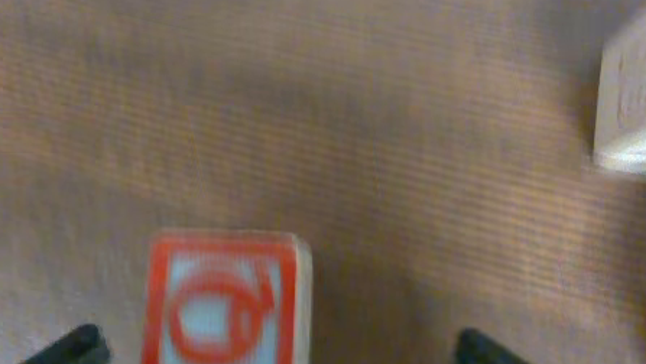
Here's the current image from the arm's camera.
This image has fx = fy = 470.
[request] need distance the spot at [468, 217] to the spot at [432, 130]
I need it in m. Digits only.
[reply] 0.024
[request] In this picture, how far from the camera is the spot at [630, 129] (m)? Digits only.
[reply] 0.107
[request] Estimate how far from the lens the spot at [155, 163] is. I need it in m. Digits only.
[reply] 0.130
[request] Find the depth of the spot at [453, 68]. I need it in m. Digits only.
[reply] 0.130
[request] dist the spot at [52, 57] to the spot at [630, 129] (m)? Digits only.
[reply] 0.157
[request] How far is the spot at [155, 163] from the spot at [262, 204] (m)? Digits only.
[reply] 0.034
